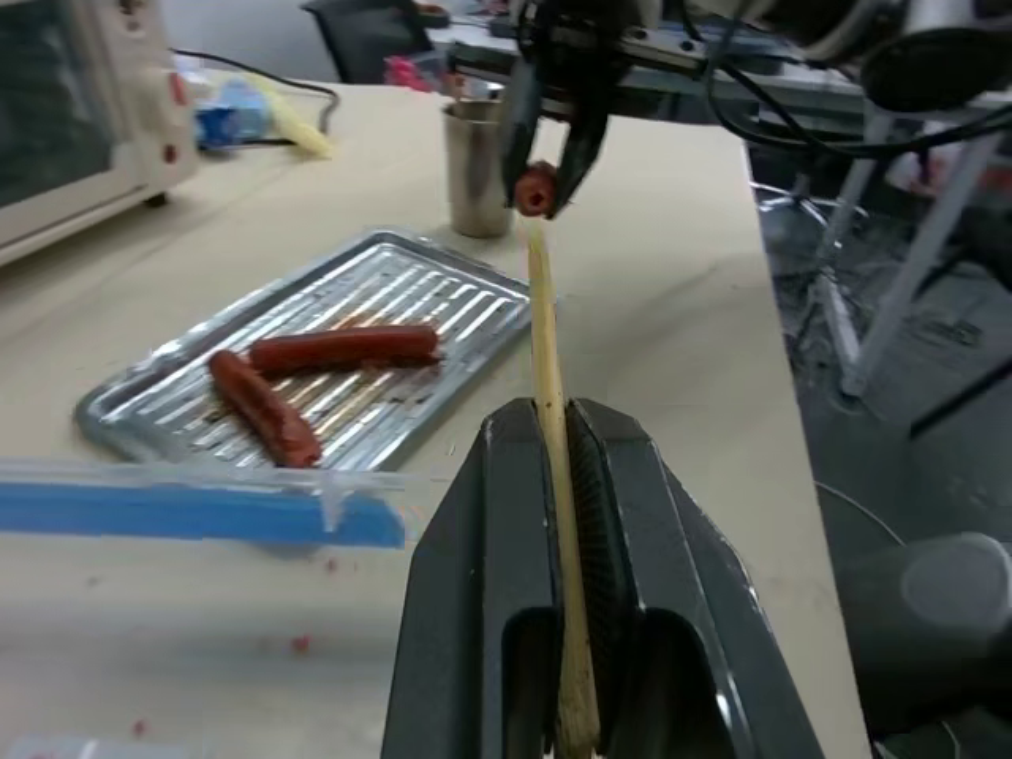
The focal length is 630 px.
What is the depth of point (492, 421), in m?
0.09
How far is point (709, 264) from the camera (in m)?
0.44
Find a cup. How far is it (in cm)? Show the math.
Pixel: (479, 214)
Edges: (471, 101), (483, 238)
Size in the image = √((483 − 471)² + (238 − 101)²) = 138 px
Physical size ≈ 9.8 cm
Distance from the camera = focal length × physical size / size in the image = 630 × 9.8 / 138 = 44.7 cm
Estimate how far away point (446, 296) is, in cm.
37.3
